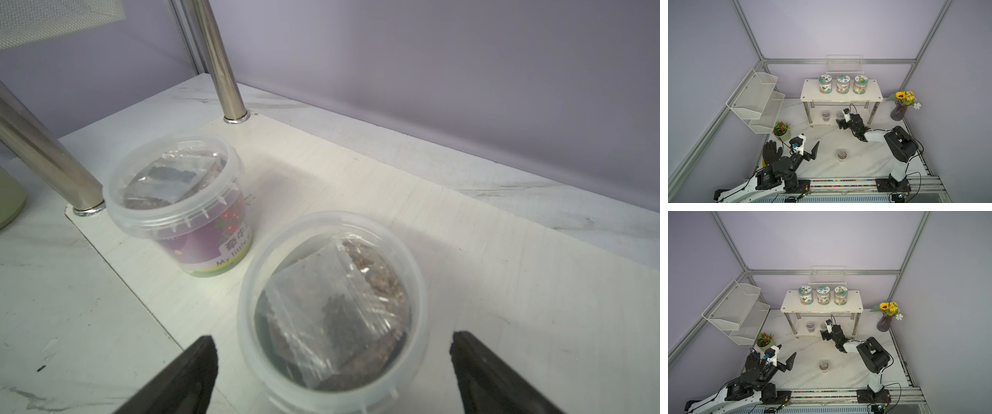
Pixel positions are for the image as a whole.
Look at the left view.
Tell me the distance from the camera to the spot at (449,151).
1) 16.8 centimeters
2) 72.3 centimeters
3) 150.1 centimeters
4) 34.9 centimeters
4) 34.9 centimeters
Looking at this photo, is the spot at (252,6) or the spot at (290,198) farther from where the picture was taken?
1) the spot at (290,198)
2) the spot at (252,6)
2) the spot at (252,6)
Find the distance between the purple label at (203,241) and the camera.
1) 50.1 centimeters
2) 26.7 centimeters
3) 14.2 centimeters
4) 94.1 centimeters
3) 14.2 centimeters
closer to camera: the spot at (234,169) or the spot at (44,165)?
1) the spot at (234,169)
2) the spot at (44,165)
1) the spot at (234,169)
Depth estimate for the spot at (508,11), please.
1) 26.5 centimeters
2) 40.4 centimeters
1) 26.5 centimeters
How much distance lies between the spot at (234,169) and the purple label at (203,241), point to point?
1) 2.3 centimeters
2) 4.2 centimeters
2) 4.2 centimeters
